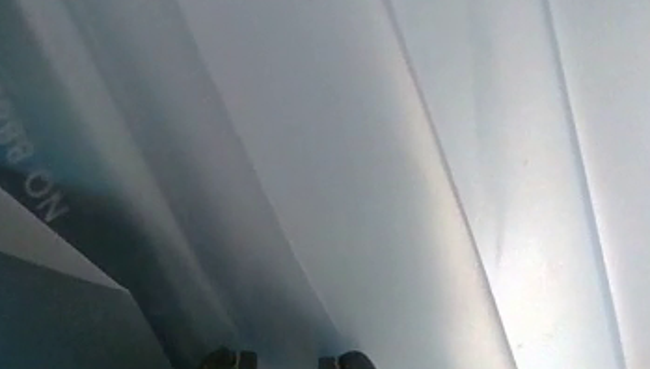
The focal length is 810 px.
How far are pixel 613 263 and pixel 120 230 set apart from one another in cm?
6.3

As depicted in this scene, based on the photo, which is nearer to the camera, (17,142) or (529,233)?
(17,142)

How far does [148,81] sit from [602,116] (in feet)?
0.180

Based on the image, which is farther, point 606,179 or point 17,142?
point 606,179

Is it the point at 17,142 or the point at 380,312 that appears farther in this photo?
the point at 380,312

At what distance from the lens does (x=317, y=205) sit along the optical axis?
87 mm

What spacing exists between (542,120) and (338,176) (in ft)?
0.086

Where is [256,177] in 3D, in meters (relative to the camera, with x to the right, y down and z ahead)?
(-0.007, -0.001, 0.084)

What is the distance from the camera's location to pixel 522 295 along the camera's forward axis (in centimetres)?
10.3

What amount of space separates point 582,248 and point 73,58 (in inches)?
2.61

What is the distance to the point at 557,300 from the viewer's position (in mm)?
106

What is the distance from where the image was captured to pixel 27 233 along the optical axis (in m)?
0.078

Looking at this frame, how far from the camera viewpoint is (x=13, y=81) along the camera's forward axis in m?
0.073

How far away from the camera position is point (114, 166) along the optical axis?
0.081 meters

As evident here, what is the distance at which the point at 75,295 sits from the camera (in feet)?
0.273

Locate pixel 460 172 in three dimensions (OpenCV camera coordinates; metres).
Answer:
(0.015, -0.002, 0.093)

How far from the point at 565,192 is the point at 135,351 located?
54mm

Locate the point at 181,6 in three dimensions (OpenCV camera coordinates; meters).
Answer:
(-0.014, -0.017, 0.074)

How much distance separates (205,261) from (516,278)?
0.127 feet

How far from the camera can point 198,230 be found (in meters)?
0.087

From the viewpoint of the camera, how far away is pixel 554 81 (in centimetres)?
9.4
